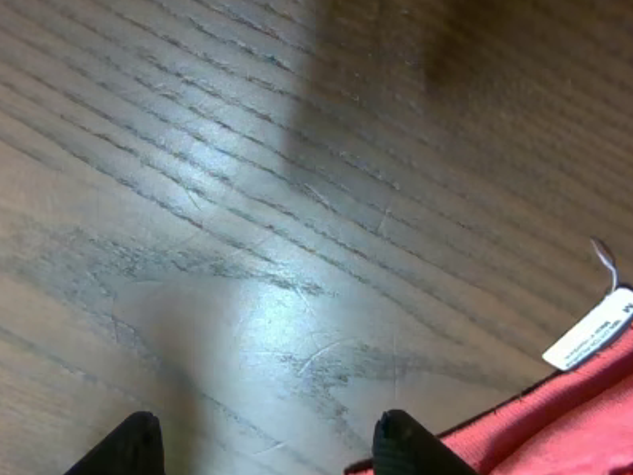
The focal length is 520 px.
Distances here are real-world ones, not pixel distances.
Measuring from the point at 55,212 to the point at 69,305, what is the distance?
0.04 metres

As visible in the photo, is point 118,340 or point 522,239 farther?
point 118,340

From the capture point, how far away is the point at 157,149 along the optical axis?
139 mm

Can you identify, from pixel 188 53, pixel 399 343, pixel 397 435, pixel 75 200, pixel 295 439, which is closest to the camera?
pixel 397 435

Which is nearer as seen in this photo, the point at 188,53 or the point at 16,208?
the point at 188,53

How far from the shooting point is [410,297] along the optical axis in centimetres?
15.9

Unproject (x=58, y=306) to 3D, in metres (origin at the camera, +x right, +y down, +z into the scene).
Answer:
(-0.087, 0.023, 0.167)

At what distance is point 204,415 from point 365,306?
0.253ft

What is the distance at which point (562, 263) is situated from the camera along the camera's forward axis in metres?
0.15

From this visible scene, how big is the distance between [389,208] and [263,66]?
0.05m

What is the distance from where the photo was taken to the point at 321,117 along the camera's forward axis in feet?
0.44

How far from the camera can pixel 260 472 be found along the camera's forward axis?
0.20 metres

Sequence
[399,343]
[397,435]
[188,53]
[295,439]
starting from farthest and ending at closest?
[295,439], [399,343], [188,53], [397,435]

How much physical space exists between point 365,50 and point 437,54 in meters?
0.02

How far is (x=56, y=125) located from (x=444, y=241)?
0.11 m

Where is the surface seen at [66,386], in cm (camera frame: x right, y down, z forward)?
(-9.4, 5.6, 18.5)

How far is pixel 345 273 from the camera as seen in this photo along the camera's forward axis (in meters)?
0.16

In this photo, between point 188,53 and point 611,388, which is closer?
point 188,53

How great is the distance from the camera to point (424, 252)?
152 millimetres

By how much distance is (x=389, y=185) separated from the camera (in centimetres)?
14.2

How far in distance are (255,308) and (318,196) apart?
0.143 feet

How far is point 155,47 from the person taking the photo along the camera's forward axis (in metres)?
0.13

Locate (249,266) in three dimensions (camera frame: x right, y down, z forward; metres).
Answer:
(-0.021, 0.009, 0.156)
